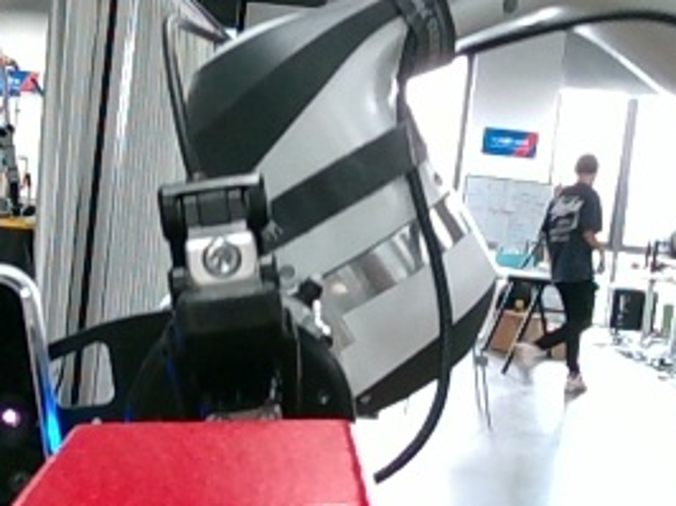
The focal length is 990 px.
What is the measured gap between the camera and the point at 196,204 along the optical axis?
313 millimetres

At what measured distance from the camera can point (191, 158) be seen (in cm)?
43.6

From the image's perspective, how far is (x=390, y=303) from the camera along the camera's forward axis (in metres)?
0.433

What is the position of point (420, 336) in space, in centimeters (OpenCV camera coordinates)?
(3.6, 3.7, 43.6)

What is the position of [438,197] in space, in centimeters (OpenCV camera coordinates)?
(4.5, -2.5, 45.2)

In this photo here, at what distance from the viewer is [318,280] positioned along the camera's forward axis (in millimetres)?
425

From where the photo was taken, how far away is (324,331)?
1.098ft

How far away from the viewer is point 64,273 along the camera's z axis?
129.9 centimetres

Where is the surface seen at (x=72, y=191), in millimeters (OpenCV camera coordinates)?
(-358, -82, 1306)

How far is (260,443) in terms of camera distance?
15.5 cm

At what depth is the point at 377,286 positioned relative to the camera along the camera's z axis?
43.2cm

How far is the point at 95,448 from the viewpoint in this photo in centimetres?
14.6
